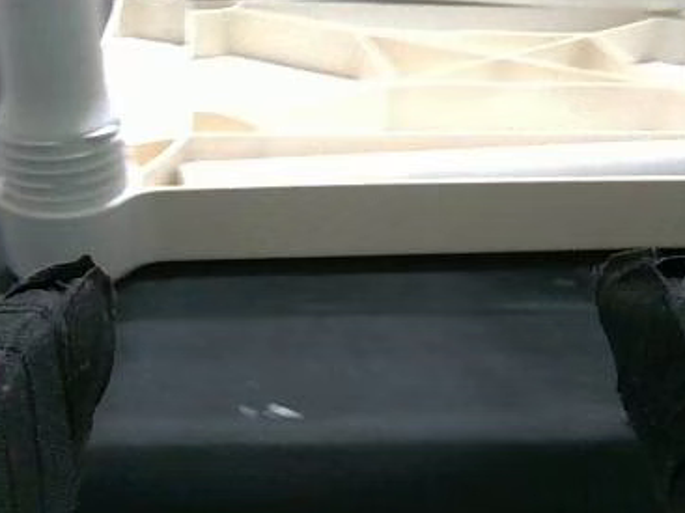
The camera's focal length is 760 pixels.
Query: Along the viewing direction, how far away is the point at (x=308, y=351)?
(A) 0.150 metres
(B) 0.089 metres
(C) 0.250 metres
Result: C
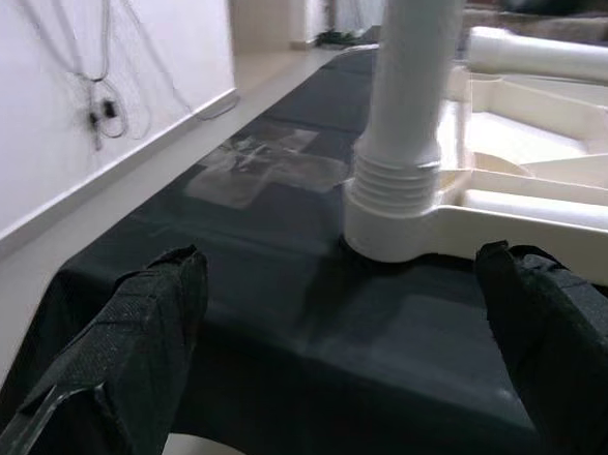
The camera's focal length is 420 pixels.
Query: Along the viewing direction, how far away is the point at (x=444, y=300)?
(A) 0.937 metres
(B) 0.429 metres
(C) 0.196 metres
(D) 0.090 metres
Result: C
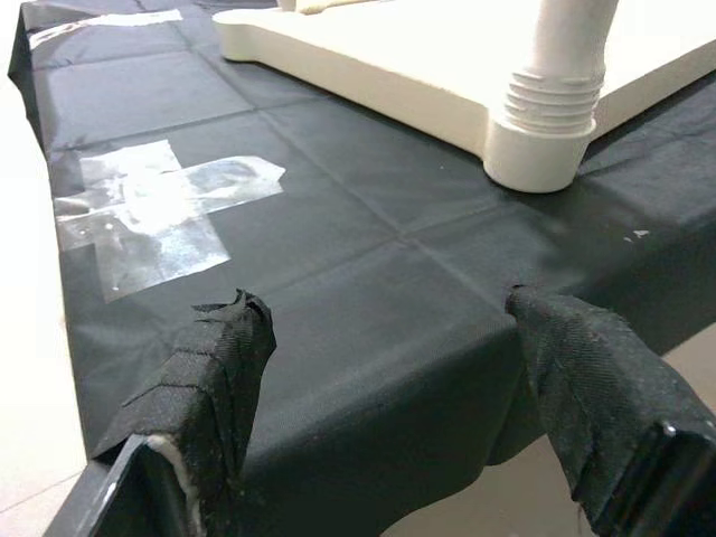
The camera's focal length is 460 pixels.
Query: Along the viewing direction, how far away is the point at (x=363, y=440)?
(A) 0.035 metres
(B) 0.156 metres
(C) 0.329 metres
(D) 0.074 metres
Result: B
